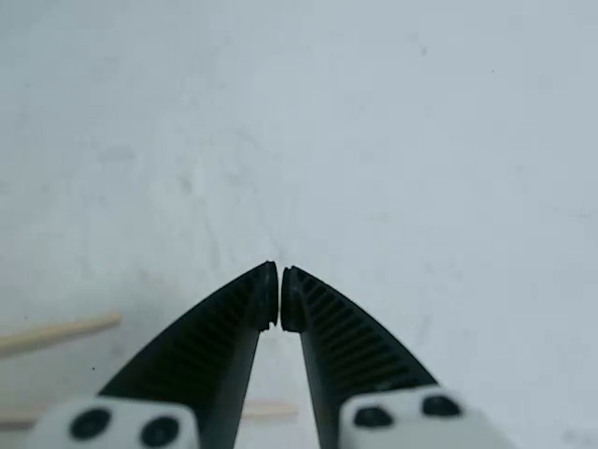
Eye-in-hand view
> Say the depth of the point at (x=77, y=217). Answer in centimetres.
23.2 centimetres
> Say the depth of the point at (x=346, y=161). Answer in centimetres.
26.1 centimetres
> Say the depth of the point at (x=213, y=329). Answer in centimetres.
10.4 centimetres
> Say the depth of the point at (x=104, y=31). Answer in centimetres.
28.5 centimetres
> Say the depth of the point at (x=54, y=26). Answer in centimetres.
28.3 centimetres
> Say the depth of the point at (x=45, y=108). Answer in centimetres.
25.8 centimetres
